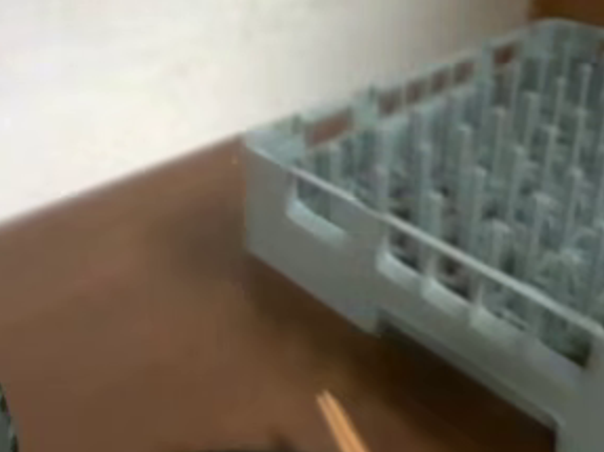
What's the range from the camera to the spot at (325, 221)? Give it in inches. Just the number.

20.2

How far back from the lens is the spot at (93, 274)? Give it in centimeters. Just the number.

59.0

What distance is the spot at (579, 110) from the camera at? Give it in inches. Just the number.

30.0

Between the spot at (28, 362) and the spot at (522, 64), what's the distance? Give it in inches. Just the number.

24.2

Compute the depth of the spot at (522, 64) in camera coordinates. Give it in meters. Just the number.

0.794

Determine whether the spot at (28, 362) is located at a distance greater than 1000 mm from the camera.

no

